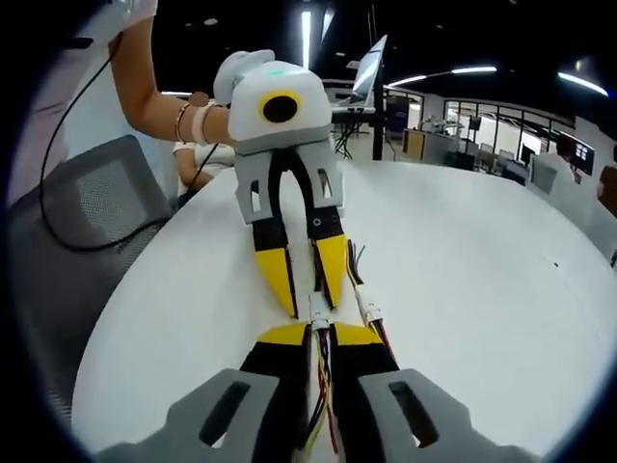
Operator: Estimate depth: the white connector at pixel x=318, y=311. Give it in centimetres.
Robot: Maybe 13.5 centimetres.
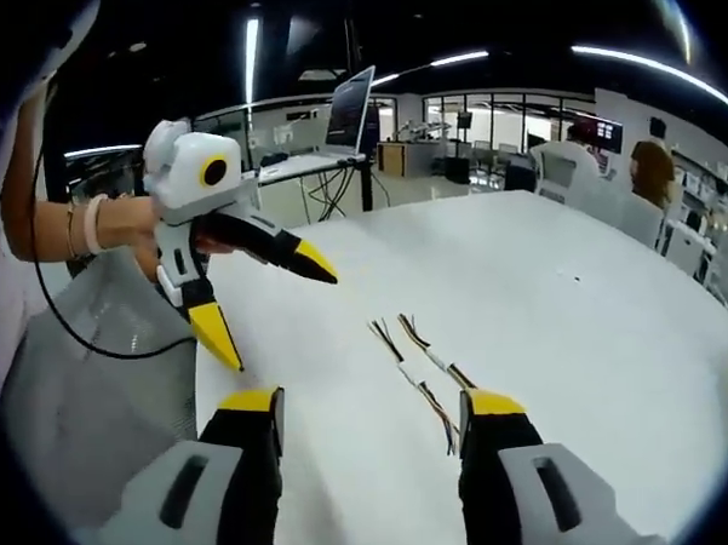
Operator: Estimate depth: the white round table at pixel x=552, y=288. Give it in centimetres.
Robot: Maybe 32.9 centimetres.
